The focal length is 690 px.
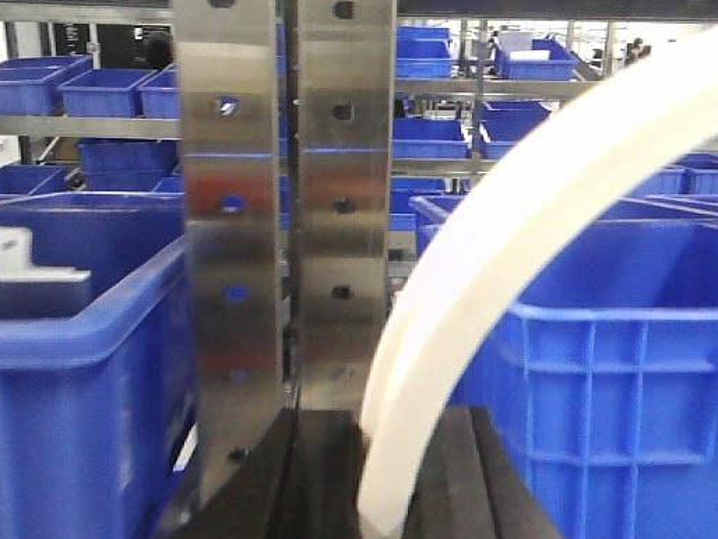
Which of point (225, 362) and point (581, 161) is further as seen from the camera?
point (225, 362)

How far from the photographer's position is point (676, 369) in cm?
32.1

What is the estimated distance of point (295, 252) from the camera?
0.343m

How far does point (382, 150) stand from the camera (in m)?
0.327

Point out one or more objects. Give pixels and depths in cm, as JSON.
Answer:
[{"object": "white curved PVC pipe", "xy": [471, 239], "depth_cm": 9.2}]

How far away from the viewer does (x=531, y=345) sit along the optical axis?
0.320 meters

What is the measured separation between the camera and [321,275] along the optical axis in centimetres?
34.9

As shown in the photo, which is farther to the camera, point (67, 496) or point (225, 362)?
point (225, 362)

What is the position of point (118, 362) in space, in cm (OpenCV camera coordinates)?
(-10.8, 4.2, 31.5)

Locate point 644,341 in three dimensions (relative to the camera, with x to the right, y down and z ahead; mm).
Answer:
(130, 33, 317)

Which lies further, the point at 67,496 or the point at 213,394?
the point at 213,394

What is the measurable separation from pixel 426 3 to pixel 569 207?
1000 millimetres

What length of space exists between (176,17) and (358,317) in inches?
6.78

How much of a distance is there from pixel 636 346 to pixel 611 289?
17.05 inches

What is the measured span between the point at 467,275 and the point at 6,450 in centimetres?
26.1

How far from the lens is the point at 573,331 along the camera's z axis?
0.316 meters

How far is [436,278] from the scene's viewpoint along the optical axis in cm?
9.7

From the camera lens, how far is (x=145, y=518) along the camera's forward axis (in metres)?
0.403
